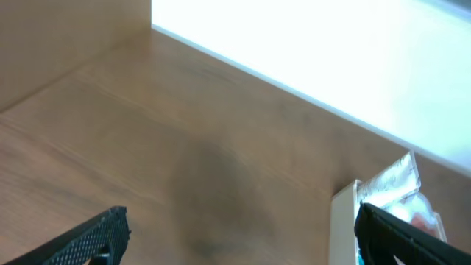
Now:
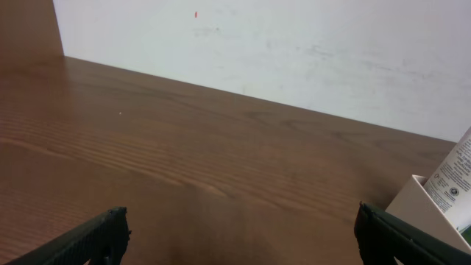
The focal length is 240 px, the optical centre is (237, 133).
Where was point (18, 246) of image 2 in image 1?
[154, 171]
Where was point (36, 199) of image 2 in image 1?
[156, 148]
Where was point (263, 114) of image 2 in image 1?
[288, 106]
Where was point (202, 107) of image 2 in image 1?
[246, 93]
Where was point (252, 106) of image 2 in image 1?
[282, 97]
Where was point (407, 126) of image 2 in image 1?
[399, 135]
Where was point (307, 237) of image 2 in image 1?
[289, 197]
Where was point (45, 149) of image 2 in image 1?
[154, 116]
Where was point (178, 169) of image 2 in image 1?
[226, 143]
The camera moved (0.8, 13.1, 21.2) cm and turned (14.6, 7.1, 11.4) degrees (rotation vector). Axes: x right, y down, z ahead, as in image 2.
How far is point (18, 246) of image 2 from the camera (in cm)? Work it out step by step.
In image 1: (154, 171)
Lens distortion: small
Corrected for the turn = (154, 171) rotated by (-14.6, -7.1, -11.4) degrees = (127, 264)
Shift in x = 127 - 18 = 109 px
Pixels from centre = 127 - 237 = -110 px
Depth = (focal length * move right - pixels from centre * move ahead) / shift = (240 * 0.8 - (-110) * 21.2) / 109 = (192 - (-2332)) / 109 = 2524 / 109 = 23.2 cm
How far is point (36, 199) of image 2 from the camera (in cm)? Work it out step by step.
In image 1: (156, 148)
Lens distortion: small
Corrected for the turn = (156, 148) rotated by (-14.6, -7.1, -11.4) degrees = (127, 235)
Shift in x = 127 - 36 = 91 px
Pixels from centre = 127 - 237 = -110 px
Depth = (focal length * move right - pixels from centre * move ahead) / shift = (240 * 0.8 - (-110) * 21.2) / 91 = (192 - (-2332)) / 91 = 2524 / 91 = 27.7 cm
